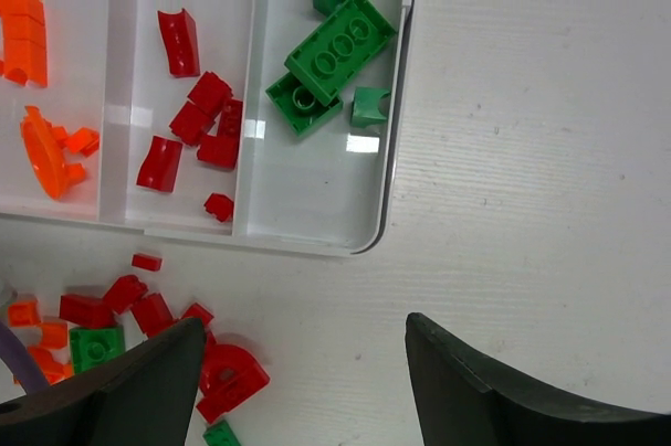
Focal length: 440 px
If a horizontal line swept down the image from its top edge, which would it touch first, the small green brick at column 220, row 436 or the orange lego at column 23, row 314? the orange lego
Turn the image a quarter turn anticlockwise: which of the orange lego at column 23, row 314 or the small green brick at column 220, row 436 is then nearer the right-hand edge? the small green brick
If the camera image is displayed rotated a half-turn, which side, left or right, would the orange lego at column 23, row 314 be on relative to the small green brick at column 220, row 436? right
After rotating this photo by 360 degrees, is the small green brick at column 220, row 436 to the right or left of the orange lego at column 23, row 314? right
